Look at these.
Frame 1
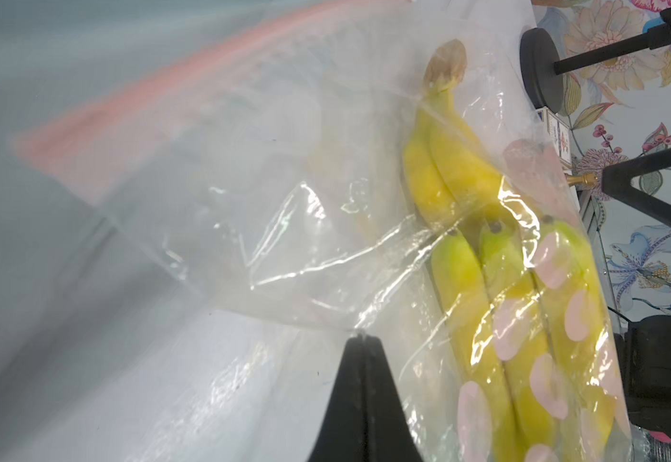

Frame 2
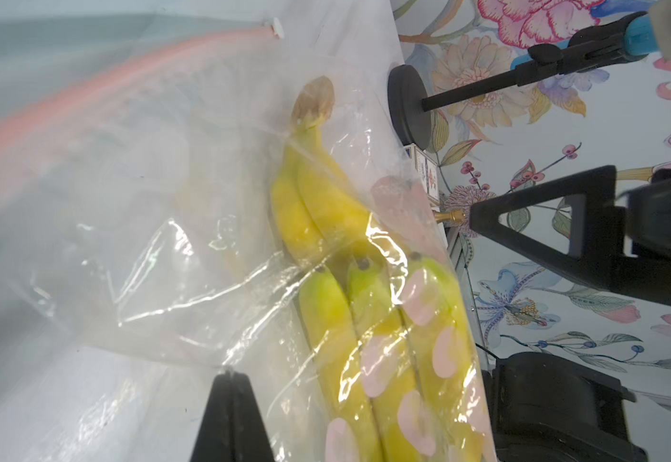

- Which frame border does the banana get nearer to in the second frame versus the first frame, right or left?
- Left
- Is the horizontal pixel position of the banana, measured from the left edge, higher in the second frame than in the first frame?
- No
